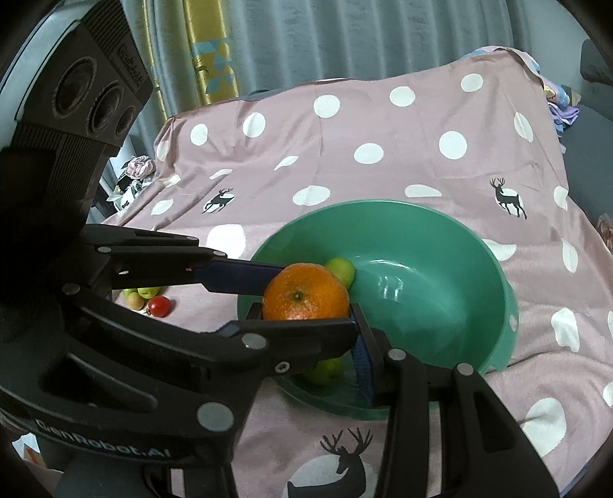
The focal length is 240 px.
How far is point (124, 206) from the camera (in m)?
0.647
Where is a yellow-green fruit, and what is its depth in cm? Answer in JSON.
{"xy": [148, 293], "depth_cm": 26.7}
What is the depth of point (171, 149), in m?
0.618
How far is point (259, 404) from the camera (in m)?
0.134
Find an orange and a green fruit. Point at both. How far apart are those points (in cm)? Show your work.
Orange: pixel (305, 291), depth ≈ 10.0 cm
Green fruit: pixel (339, 267), depth ≈ 23.7 cm
Gap in the image plane ≈ 3.3 cm
Depth gap = 23.7 − 10.0 = 13.7 cm
Distance = √(gap in the image plane² + depth gap²) = √(3.3² + 13.7²) = 14.1 cm
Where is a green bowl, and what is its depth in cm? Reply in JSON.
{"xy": [428, 282], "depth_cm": 22.5}
